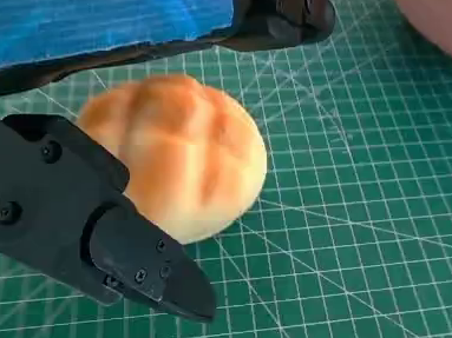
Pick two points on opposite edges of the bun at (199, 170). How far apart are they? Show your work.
Physical size ≈ 6.1 cm
Edge pixels: (136, 81), (234, 220)
Size in the image = √((234 − 136)² + (220 − 81)²) = 170 px
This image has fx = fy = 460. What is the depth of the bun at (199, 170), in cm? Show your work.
Distance = focal length × physical size ÷ size in the image = 460 × 6.1 ÷ 170 = 16.5 cm
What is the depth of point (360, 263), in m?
0.193
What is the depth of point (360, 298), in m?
0.185
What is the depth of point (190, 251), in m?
0.190
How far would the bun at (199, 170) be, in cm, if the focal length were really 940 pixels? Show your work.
Distance = focal length × physical size ÷ size in the image = 940 × 6.1 ÷ 170 = 33.7 cm
